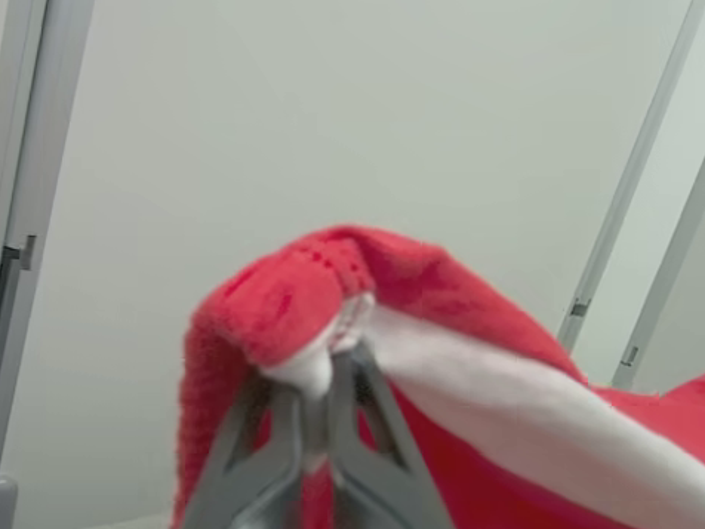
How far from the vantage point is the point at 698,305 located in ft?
3.467

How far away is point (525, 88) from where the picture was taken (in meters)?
1.094

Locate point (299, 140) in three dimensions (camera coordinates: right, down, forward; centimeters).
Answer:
(-6.1, -14.4, 85.0)

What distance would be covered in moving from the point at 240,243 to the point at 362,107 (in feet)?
0.748

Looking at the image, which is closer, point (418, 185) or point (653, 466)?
point (653, 466)

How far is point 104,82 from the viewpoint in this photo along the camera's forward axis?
67.9 cm

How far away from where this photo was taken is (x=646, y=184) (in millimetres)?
1318

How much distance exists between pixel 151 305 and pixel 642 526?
71.0 centimetres

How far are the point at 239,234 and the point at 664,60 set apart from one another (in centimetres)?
90.8

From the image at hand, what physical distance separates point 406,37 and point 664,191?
65.9 centimetres

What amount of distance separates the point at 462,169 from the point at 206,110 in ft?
1.423

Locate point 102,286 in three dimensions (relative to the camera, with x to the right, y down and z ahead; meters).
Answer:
(-0.257, 0.023, 0.741)

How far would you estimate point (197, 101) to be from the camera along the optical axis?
2.453 ft

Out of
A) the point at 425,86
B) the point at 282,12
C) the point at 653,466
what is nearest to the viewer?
the point at 653,466

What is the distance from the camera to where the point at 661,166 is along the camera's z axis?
1310 mm

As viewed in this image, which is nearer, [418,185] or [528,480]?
[528,480]

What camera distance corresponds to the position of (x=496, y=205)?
3.751 feet

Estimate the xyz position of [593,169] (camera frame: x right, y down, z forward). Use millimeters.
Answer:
(421, -165, 1293)

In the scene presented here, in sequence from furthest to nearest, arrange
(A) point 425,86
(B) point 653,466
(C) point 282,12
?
(A) point 425,86
(C) point 282,12
(B) point 653,466

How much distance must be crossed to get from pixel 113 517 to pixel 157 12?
571mm

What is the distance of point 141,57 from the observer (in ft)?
2.280

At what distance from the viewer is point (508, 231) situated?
46.86 inches
